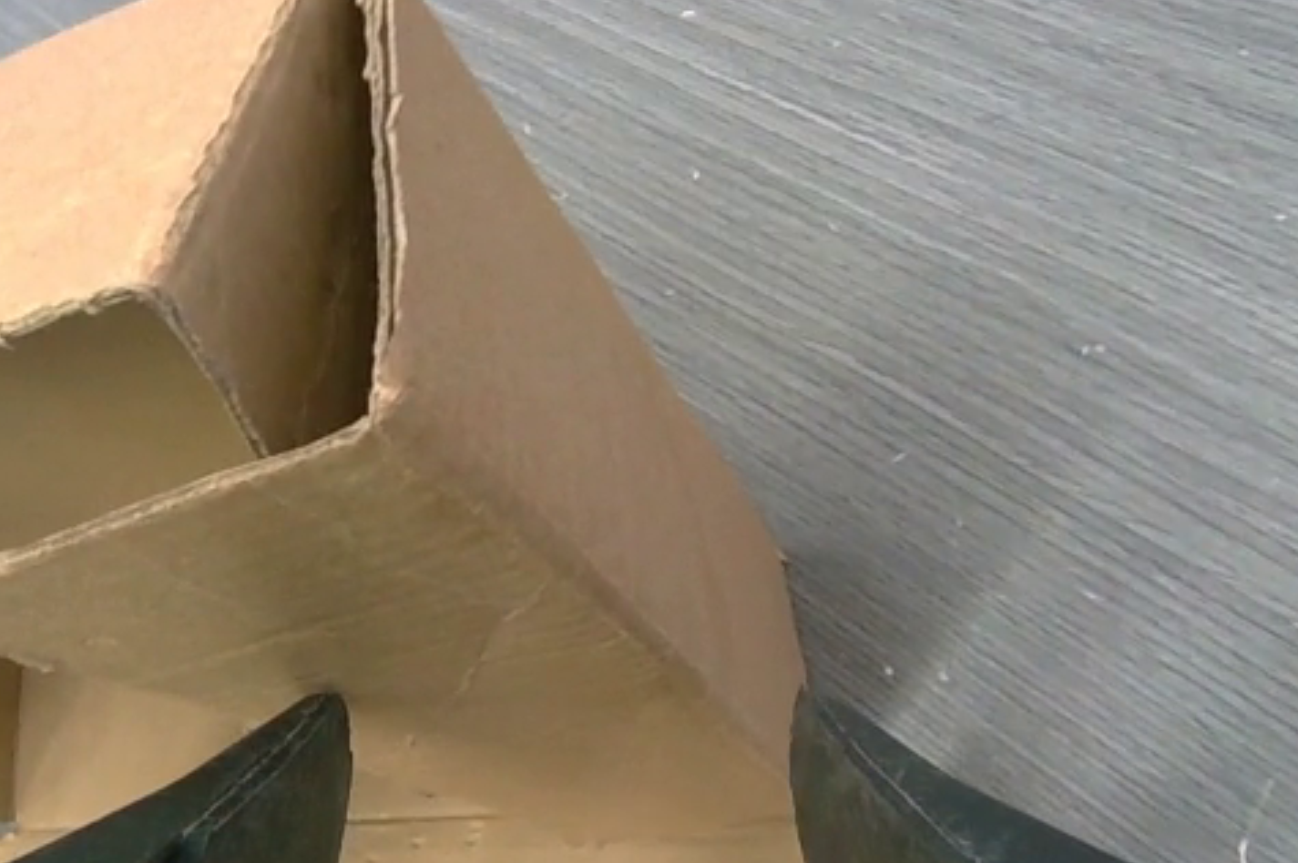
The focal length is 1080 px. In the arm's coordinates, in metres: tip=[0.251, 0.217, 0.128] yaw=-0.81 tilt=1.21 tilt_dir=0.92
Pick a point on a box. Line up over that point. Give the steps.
Box: pixel (187, 364)
Where the gripper would land: (562, 712)
Gap right in the image ≈ -0.001 m
Gap up in the image ≈ 0.016 m
Image right, in the arm's axes = (cos(yaw), sin(yaw)) = (cos(-0.81), sin(-0.81)) = (0.689, -0.724)
Image up, in the arm's axes = (-sin(yaw), cos(yaw)) = (0.724, 0.689)
Move = gap right · image right + gap up · image up = -0.001 · (0.689, -0.724) + 0.016 · (0.724, 0.689) = (0.011, 0.012) m
New position = tip + move = (0.251, 0.217) + (0.011, 0.012) = (0.262, 0.229) m
Length of the move = √(0.011² + 0.012²) = 0.016 m
Lined up to begin with (within 0.02 m)? 0.016 < 0.02, so yes
